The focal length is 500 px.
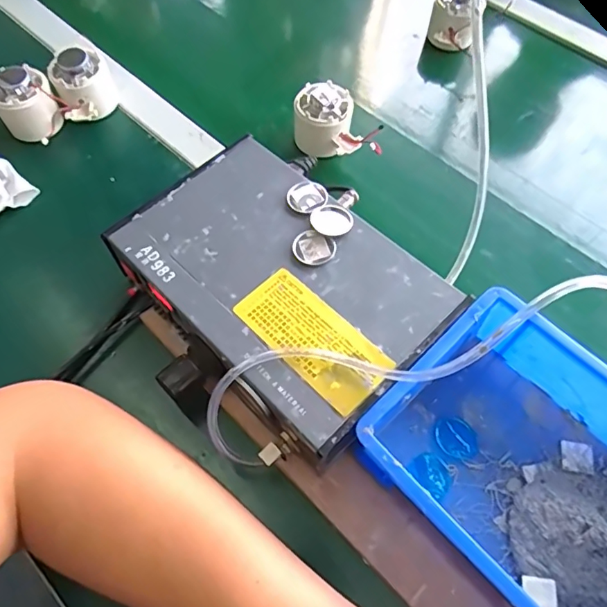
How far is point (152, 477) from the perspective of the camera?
29.4cm

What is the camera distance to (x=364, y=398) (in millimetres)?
318

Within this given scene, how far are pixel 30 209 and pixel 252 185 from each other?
23.5 centimetres

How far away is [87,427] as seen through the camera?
30.8 centimetres

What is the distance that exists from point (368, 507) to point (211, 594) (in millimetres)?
121

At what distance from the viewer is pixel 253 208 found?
0.39m

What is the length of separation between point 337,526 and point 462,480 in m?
0.09

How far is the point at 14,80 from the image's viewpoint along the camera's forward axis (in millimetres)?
462

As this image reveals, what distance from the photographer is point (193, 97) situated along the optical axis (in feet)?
5.41

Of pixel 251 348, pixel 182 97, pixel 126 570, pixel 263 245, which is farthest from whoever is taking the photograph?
pixel 182 97

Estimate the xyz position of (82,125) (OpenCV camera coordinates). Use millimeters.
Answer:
(-229, -184, 511)

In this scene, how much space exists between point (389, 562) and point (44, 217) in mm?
431

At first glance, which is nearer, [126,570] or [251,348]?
[126,570]

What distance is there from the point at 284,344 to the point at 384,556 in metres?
0.15

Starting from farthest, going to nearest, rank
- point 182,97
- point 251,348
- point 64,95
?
1. point 182,97
2. point 64,95
3. point 251,348

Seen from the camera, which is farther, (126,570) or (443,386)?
(443,386)

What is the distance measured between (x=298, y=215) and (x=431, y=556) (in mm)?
256

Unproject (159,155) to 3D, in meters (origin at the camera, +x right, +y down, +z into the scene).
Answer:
(-0.145, -0.150, 0.502)

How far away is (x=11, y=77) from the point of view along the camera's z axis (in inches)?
18.32

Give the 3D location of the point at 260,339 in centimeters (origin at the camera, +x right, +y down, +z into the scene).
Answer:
(-2.9, 2.4, 33.9)

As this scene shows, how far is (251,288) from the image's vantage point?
0.36 m

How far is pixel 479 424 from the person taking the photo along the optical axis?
0.37 metres

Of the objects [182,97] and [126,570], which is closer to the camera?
[126,570]
